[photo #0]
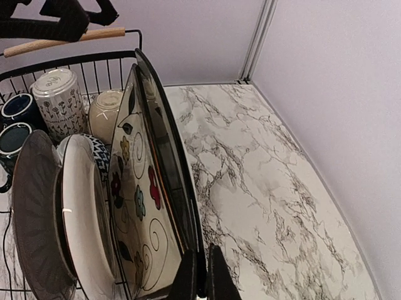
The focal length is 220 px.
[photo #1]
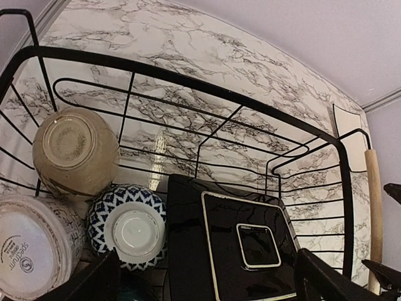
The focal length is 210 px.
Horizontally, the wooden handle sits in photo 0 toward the left.
